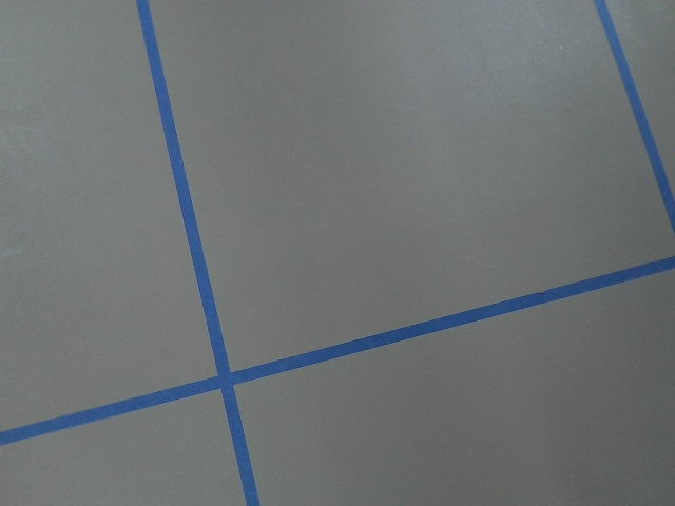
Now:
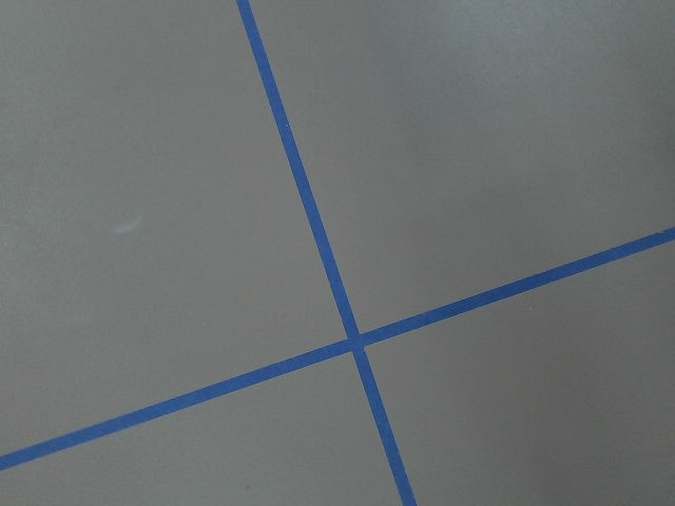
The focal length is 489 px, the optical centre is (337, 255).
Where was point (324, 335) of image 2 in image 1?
[194, 371]
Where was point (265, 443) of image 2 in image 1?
[123, 475]
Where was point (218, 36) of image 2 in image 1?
[121, 65]
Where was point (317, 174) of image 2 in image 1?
[204, 209]
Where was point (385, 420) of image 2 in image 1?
[246, 460]
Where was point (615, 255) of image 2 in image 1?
[494, 312]
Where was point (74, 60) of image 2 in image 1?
out of view
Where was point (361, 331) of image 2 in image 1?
[232, 369]
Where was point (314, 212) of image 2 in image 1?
[197, 247]
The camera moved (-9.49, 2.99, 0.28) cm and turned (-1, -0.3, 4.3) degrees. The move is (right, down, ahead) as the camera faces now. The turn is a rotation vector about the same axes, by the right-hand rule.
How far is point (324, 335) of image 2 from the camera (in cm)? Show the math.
Same point in image 1: (194, 371)
Lens distortion: small
With the camera's turn undone = (194, 371) rotated by (1, 0.3, -4.3) degrees = (206, 372)
Disparity in x = 206 - 324 = -118 px
Pixels from centre = 206 - 337 = -131 px
Depth = (focal length * move right - pixels from centre * move ahead) / disparity = (489 * (-9.49) - (-131) * 0.28) / (-118) = (-4640.61 - (-36.68)) / (-118) = -4603.93 / (-118) = 39.0 cm
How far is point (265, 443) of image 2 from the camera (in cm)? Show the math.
Same point in image 1: (123, 475)
Lens distortion: small
With the camera's turn undone = (123, 475) rotated by (1, 0.3, -4.3) degrees = (144, 479)
Disparity in x = 144 - 265 = -121 px
Pixels from centre = 144 - 337 = -193 px
Depth = (focal length * move right - pixels from centre * move ahead) / disparity = (489 * (-9.49) - (-193) * 0.28) / (-121) = (-4640.61 - (-54.04)) / (-121) = -4586.57 / (-121) = 37.9 cm
